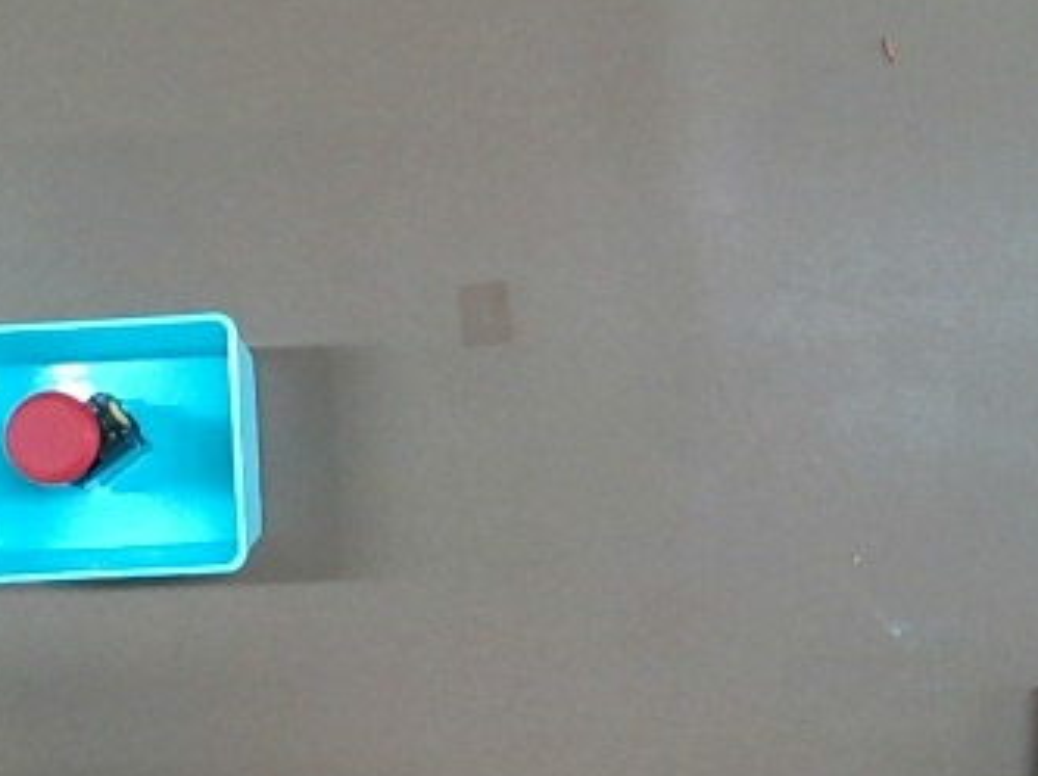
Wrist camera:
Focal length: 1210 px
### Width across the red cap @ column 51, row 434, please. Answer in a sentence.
The width of the red cap @ column 51, row 434 is 3.9 centimetres.

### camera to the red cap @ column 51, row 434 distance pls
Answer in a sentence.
From the lens, the red cap @ column 51, row 434 is about 49.5 centimetres away.

